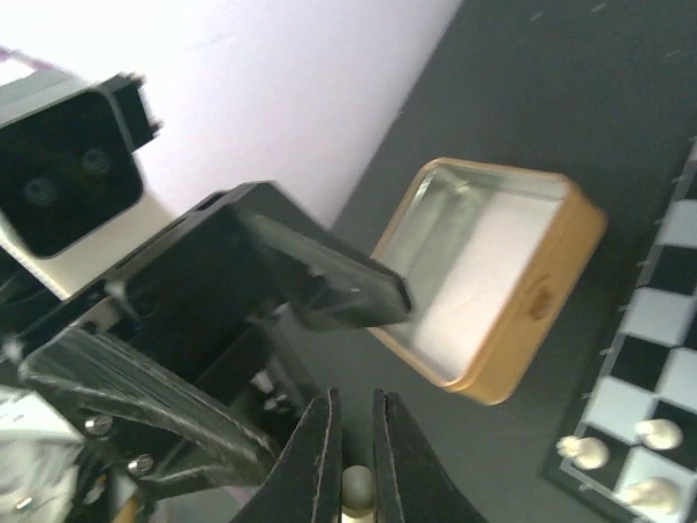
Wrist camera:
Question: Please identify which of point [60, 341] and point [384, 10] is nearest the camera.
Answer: point [60, 341]

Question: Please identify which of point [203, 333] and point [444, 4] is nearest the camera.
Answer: point [203, 333]

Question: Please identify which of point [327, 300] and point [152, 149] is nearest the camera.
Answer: point [327, 300]

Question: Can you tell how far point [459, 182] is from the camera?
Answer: about 0.486 m

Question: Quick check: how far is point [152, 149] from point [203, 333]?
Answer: about 0.553 m

